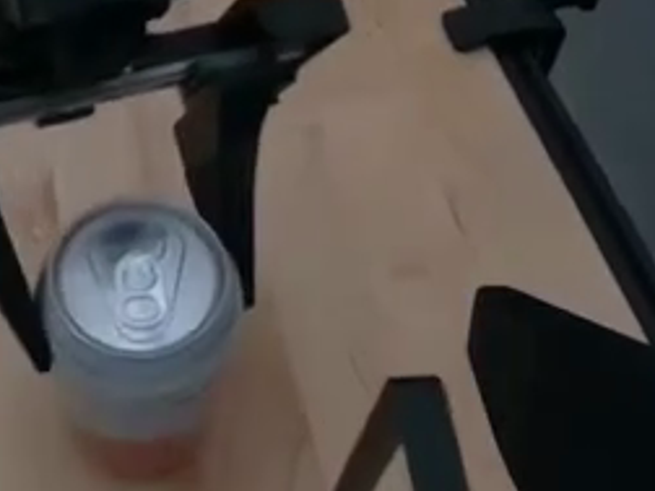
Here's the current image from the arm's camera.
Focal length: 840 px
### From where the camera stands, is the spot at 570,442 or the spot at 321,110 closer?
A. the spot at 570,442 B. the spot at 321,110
A

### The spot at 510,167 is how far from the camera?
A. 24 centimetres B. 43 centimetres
B

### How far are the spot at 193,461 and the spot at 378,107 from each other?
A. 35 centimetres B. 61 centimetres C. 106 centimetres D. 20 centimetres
D

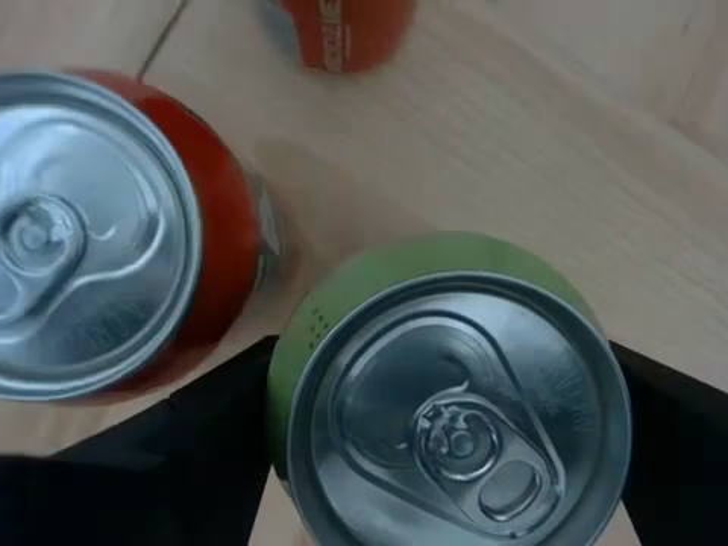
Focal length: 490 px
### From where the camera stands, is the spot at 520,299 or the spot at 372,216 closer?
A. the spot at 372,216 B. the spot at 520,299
B

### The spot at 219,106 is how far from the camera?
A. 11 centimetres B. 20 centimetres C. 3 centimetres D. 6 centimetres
B

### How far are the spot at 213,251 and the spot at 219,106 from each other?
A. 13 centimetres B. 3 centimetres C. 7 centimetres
A

